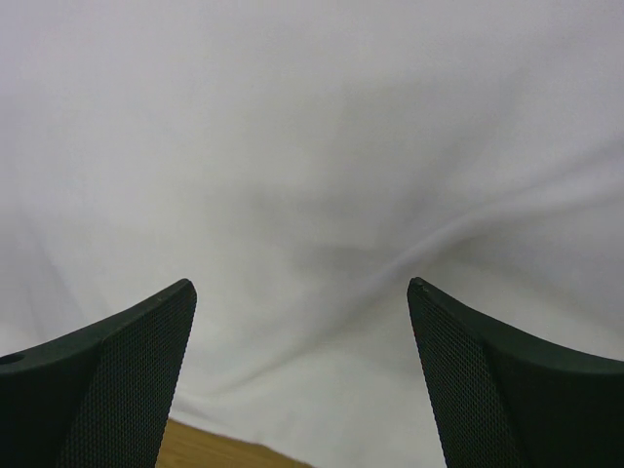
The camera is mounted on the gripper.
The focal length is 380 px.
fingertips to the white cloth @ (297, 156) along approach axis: 7.6cm
